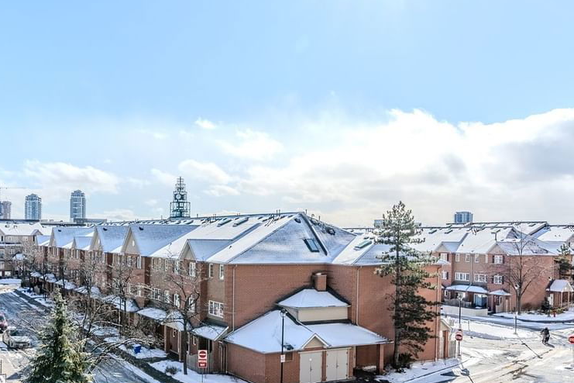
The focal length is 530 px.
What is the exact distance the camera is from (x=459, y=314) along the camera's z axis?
1969 inches

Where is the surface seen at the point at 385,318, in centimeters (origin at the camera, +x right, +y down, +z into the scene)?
(562, 774, 3253)

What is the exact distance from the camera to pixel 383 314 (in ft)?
107

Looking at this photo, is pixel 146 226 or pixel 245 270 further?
pixel 146 226

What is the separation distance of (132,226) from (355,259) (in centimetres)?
2124

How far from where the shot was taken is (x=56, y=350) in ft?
52.8

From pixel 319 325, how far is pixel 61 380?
56.4 ft

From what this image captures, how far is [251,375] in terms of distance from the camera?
89.5 ft

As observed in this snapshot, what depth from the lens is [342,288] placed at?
3224 centimetres

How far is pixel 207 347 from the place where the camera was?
30586 millimetres

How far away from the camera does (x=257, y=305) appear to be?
30136 millimetres

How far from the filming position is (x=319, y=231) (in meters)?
35.9

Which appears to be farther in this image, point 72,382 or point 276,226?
point 276,226

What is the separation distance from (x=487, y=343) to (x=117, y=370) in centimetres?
2793

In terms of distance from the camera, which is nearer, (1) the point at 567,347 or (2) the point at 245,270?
(2) the point at 245,270

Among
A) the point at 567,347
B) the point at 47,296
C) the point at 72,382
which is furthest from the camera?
the point at 47,296

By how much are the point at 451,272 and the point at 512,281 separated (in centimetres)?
944

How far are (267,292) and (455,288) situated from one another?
3984 cm

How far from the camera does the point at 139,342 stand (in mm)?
34682

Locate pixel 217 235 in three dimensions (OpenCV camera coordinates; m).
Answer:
(-5.19, 3.28, 37.66)

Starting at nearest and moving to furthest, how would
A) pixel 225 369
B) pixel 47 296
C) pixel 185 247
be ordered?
pixel 225 369 → pixel 185 247 → pixel 47 296

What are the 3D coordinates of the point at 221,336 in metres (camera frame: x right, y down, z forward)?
(-3.79, 8.26, 28.89)

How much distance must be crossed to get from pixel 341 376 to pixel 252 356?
537 centimetres
